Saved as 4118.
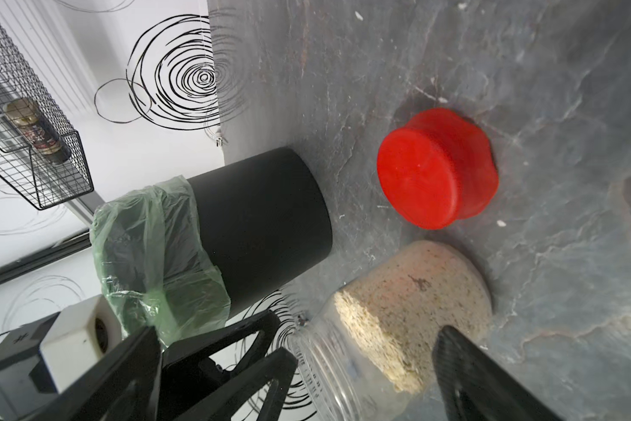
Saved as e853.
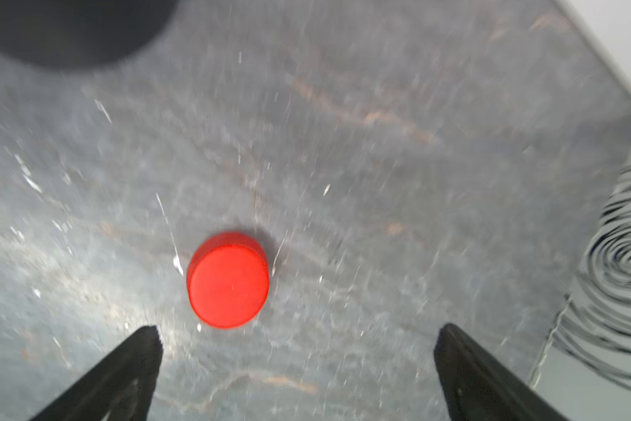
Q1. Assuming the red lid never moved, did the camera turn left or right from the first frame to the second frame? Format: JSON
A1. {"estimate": "right"}

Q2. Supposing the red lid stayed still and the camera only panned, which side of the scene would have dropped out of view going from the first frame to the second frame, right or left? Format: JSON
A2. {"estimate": "left"}

